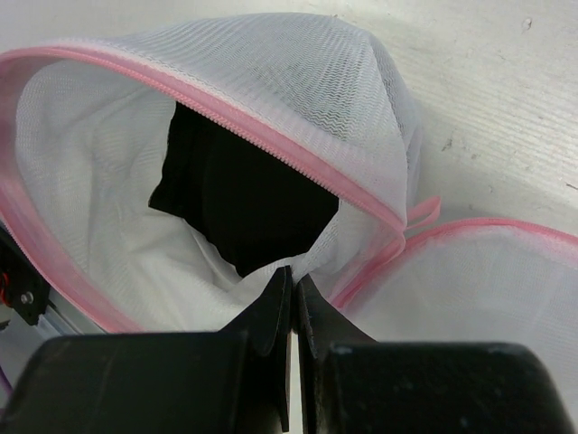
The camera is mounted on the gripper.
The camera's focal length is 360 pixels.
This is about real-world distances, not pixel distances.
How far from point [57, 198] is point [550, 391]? 19.9 centimetres
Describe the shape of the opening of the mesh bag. The opening is a rounded, roughly oval shape.
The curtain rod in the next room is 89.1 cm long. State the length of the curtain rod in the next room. 89.1 cm
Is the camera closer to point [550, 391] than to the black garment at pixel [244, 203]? yes
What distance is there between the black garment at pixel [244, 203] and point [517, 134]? 15.0 centimetres
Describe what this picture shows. An open white mesh bag with pink zipper edging and black fabric inside lies on a pale surface, with black gripper fingers in the foreground.
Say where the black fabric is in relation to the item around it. The black fabric is inside the white mesh bag.
